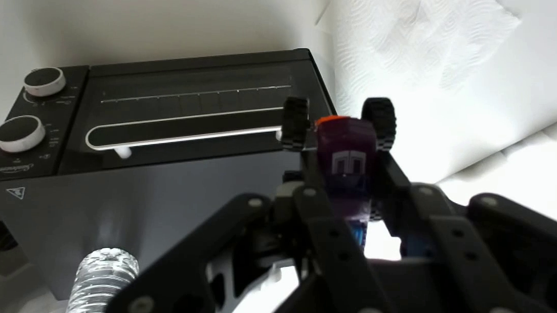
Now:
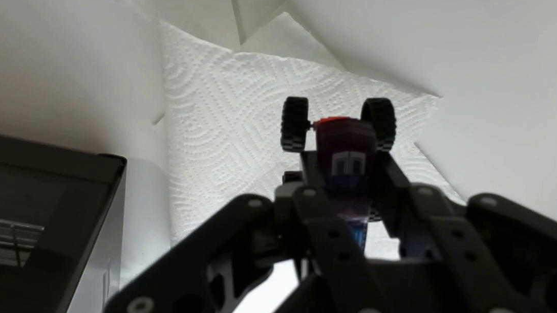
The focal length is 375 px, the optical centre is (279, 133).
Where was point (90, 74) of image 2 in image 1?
[280, 0]
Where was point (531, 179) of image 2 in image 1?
out of view
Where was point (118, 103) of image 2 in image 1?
[296, 15]
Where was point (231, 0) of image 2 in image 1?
out of view
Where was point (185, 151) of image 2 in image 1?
[352, 21]
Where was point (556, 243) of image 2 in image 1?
on the gripper
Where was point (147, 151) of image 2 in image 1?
[314, 44]
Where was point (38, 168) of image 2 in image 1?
[272, 60]
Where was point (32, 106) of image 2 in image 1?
[248, 34]
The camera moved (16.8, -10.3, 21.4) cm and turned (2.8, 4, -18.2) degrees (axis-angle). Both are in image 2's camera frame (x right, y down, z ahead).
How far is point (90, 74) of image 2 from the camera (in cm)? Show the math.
Same point in image 1: (280, 0)
Lens distortion: small
Without the rotation = (280, 0) rotated by (-2.8, -4, 18.2) degrees = (292, 23)
Disparity in x = 292 - 90 = 202 px
Pixels from centre = 292 - 279 = 13 px
Depth = (focal length × move right - pixels from centre × move ahead) / disparity = (375 × 16.8 - 13 × 21.4) / 202 = (6300 - 278.2) / 202 = 6021.8 / 202 = 29.8 cm
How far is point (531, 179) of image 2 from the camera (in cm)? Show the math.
Same point in image 1: out of view, so can't triangulate
Depth by eye ≈ 38.5 cm
